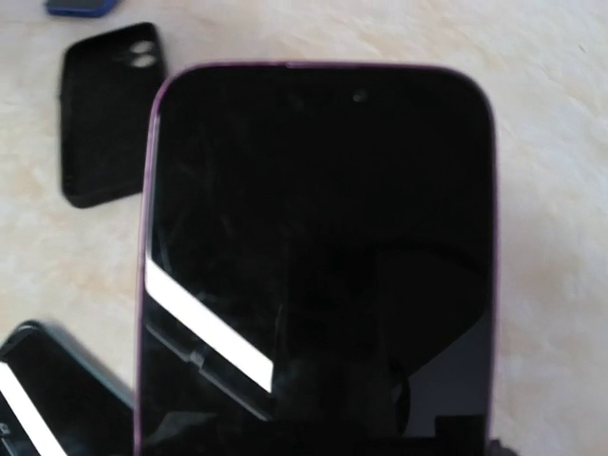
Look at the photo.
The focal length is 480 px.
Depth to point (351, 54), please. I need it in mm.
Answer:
Close to 325 mm.
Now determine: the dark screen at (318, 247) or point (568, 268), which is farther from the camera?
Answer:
I think point (568, 268).
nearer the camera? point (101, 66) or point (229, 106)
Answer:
Point (229, 106) is closest.
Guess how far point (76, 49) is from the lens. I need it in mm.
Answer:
I'd estimate 335 mm.
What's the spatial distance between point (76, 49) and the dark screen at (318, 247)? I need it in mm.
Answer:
The distance is about 328 mm.
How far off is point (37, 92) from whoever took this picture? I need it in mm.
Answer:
About 325 mm from the camera.
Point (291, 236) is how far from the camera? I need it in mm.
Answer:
Maybe 93 mm.
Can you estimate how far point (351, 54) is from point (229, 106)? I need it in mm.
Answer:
Close to 254 mm.
